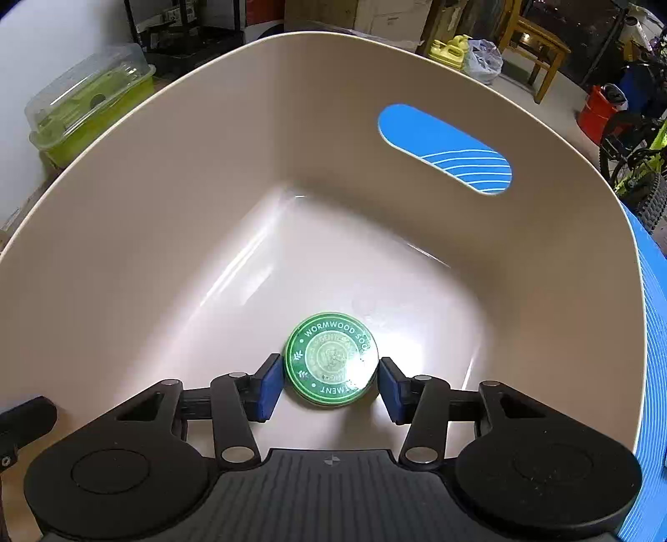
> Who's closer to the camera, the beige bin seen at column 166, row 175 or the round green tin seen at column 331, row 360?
the beige bin
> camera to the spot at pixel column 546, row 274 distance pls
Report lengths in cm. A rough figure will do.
~15 centimetres
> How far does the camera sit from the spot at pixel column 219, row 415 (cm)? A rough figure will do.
~7 centimetres
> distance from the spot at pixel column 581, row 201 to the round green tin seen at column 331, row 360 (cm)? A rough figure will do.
~16 centimetres
